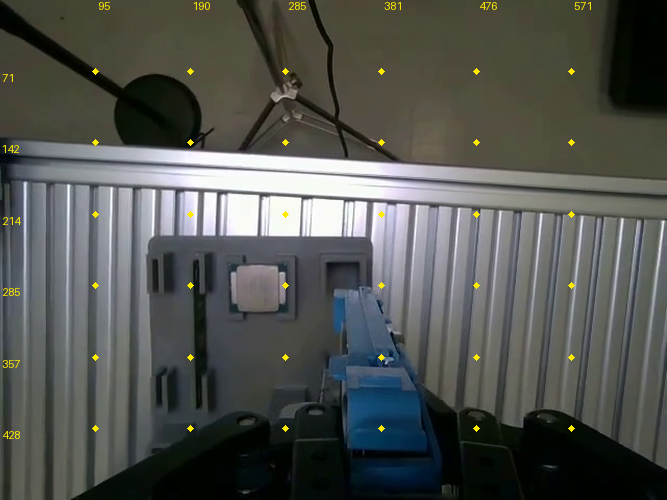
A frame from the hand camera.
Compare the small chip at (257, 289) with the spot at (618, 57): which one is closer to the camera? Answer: The closer one is the small chip at (257, 289).
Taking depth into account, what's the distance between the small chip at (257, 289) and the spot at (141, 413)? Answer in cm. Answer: Around 16.6cm, point to point.
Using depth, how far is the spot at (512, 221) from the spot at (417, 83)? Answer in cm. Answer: Roughly 91.2cm.
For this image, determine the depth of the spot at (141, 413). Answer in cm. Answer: Maybe 38.7cm.
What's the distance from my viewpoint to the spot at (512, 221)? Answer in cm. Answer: Roughly 39.6cm.
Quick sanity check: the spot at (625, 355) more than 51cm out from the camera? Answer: Nope
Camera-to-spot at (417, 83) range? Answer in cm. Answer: Roughly 118.0cm.
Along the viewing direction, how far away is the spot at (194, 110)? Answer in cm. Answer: Looks like 110.0cm.
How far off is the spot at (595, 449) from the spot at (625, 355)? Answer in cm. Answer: Best guess: 38.5cm.
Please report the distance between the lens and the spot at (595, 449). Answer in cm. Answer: Somewhere near 9.6cm.
